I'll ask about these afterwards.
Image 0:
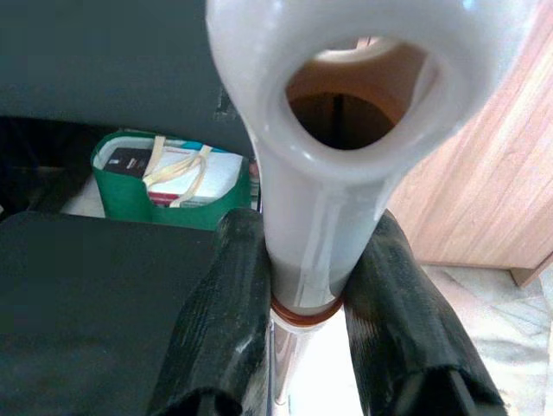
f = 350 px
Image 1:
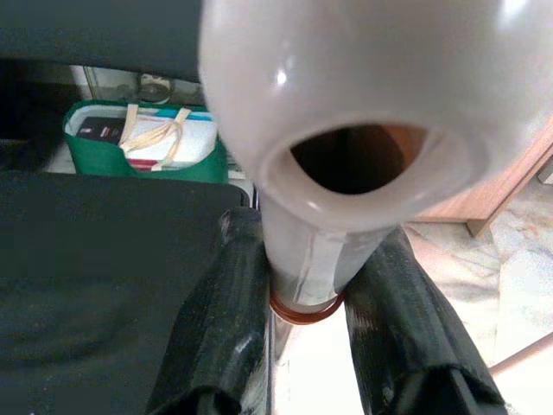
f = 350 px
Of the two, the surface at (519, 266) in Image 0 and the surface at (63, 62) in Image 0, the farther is the surface at (519, 266) in Image 0.
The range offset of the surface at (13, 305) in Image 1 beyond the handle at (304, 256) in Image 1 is 30.2 cm.
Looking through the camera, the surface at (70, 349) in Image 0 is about 37.5 cm away.
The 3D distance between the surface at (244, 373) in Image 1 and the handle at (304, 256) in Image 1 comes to 2.2 cm.
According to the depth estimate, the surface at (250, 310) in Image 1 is 6.1 cm from the camera.
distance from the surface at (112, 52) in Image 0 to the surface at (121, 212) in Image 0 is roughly 55.0 cm
